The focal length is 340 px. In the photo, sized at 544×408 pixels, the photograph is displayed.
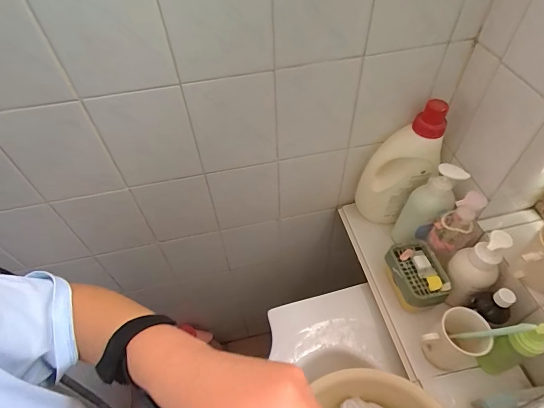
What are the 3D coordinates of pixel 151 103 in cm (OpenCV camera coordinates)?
(-19.1, -15.8, 54.5)

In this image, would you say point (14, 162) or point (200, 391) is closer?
point (200, 391)

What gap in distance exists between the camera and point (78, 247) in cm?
76.6

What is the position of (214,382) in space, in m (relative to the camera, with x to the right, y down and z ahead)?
(-0.035, 0.109, 0.210)

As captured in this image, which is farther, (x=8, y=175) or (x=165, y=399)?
(x=8, y=175)

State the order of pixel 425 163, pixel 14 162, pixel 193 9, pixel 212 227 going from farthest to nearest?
pixel 212 227 > pixel 425 163 > pixel 14 162 > pixel 193 9

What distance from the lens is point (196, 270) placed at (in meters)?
0.937

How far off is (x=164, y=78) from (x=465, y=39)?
0.496 metres

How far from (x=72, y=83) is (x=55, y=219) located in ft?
1.042

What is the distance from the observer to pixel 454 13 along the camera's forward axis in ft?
1.761

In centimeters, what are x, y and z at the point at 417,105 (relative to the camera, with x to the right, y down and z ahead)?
(27.5, -18.6, 65.2)

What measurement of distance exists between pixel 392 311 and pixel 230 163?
49.3cm

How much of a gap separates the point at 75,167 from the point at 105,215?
137mm

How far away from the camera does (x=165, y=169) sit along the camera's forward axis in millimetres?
651

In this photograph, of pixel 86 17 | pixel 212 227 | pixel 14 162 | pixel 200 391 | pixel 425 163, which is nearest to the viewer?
pixel 200 391

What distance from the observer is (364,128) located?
2.225ft

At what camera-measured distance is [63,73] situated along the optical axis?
0.491 meters

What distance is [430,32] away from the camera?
55.4 centimetres

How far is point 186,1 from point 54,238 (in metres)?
0.551

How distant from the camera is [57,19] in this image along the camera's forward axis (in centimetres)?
44.2

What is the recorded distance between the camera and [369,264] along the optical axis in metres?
0.829

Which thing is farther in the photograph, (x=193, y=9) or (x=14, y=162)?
(x=14, y=162)

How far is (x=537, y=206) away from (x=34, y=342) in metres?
0.810
